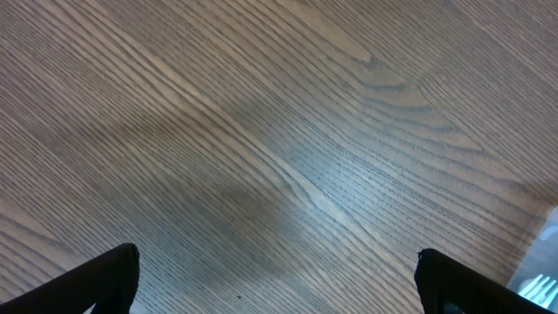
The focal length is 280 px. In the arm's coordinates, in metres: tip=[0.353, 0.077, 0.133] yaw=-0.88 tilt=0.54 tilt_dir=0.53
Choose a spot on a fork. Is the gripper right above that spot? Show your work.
Fork: at (535, 292)
Spot straight below the gripper: (261, 210)
Error right in the picture ≈ 0.246 m
Error up in the picture ≈ -0.073 m
Picture right, in the arm's axes = (cos(yaw), sin(yaw)) = (cos(-0.88), sin(-0.88)) = (0.637, -0.771)
Picture up, in the arm's axes = (-sin(yaw), cos(yaw)) = (0.771, 0.637)
Move = error right × picture right + error up × picture up = 0.246 × (0.637, -0.771) + (-0.073) × (0.771, 0.637) = (0.100, -0.236) m
Target = tip + move = (0.353, 0.077) + (0.100, -0.236) = (0.453, -0.159) m
Distance to move = √(0.100² + (-0.236)²) = 0.256 m
Lined up (within 0.02 m)? 0.256 ≥ 0.02, so no
